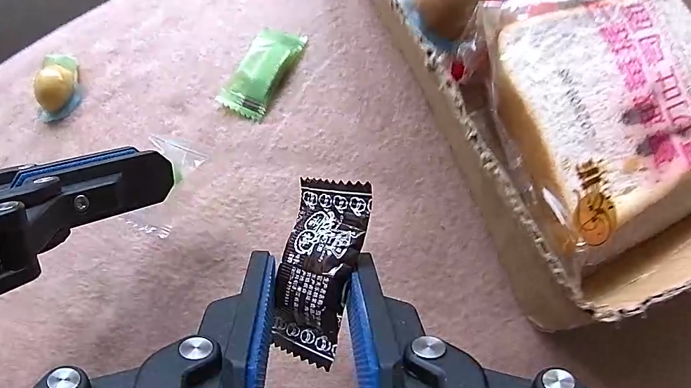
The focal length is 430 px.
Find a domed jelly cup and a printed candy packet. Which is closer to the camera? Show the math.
Domed jelly cup: pixel (57, 88), depth ≈ 21.9 cm
Printed candy packet: pixel (321, 267), depth ≈ 11.2 cm
Depths: 11.2 < 21.9
Answer: printed candy packet
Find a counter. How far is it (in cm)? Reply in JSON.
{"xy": [373, 78], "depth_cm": 18.9}
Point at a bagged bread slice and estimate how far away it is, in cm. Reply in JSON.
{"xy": [605, 106], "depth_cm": 11.2}
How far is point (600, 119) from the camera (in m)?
0.111
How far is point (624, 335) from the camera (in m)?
0.120
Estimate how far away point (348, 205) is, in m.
0.116
